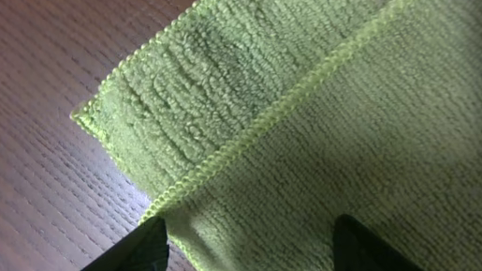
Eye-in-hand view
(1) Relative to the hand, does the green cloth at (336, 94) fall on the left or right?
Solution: I'd say right.
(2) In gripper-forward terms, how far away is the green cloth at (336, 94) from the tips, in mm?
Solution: I'd say 18 millimetres.
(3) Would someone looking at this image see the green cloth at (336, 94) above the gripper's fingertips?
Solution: Yes.
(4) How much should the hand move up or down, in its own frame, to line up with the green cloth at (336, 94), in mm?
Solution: It's 41 millimetres up in the gripper's frame.
